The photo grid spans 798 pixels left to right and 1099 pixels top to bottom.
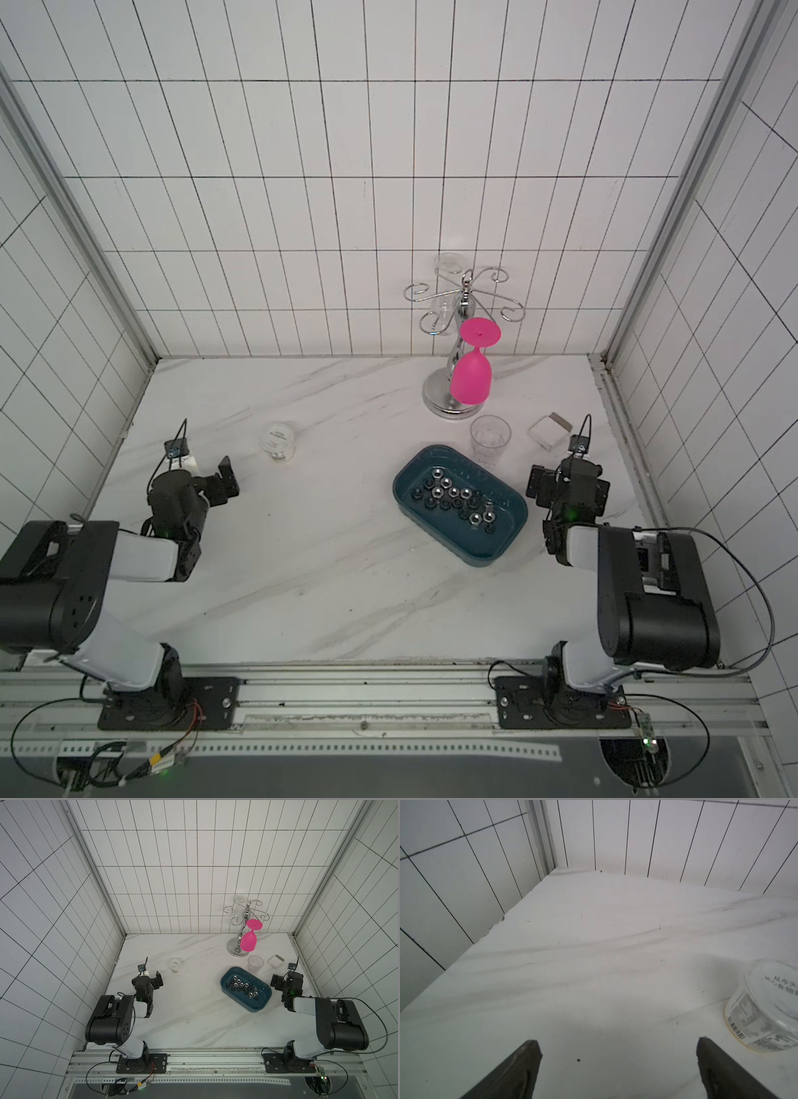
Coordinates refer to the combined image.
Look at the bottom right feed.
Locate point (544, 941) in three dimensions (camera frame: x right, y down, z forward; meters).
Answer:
(-0.075, -0.011, 0.246)

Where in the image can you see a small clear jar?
(779, 1007)

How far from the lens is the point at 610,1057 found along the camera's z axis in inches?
5.76

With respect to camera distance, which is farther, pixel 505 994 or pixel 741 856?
pixel 741 856

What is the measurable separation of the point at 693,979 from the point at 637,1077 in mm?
118

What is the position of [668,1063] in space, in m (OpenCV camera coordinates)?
(0.061, 0.093, 0.141)

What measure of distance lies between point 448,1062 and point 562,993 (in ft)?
0.344

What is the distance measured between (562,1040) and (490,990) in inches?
3.97

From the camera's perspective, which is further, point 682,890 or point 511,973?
point 682,890

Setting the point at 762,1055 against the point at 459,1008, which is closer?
the point at 762,1055

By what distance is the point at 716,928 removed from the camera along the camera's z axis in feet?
0.826

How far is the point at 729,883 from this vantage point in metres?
0.345

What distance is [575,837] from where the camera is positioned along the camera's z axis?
40.3 cm

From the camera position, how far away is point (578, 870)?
406 mm

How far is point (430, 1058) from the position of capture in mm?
156

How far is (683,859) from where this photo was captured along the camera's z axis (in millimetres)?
347

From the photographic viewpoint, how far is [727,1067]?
0.064 metres

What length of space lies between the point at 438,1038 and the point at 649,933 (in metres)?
0.257
